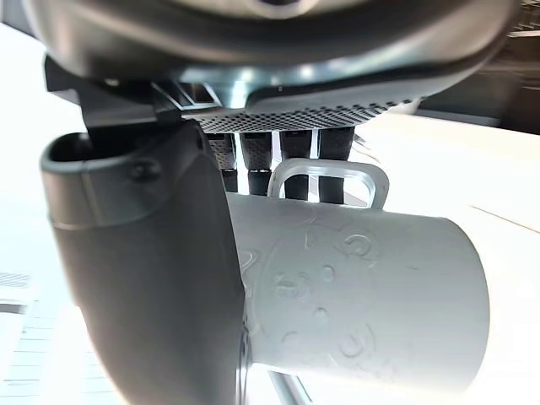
Check which of pixel (375, 111) and pixel (229, 159) is farther from the camera. Tell me briefly. -> It would be pixel (229, 159).
Check which of pixel (423, 224) and pixel (200, 28) is farther from the camera. Tell me briefly. -> It would be pixel (423, 224).
From where this photo was taken, how far away is pixel (312, 272)? Round it. Tell me briefly. -> Looks like 0.08 m.
How far are pixel (240, 261) and pixel (200, 28) from each other? Round it. Tell me briefly. -> Roughly 0.06 m in a straight line.
Straight-line distance, pixel (423, 224) to pixel (227, 126)? Round it. Tell me briefly. -> That's roughly 0.08 m.
Determine whether pixel (240, 261) is positioned at a distance of less than 0.2 m from the camera. Answer yes or no. -> yes
How much is the distance from pixel (375, 111) to pixel (312, 272)? Round it. Tell me briefly. -> Estimated: 0.05 m.
At what distance from the camera does pixel (227, 126) appear? Round it. Tell me briefly. -> 0.09 m or so.
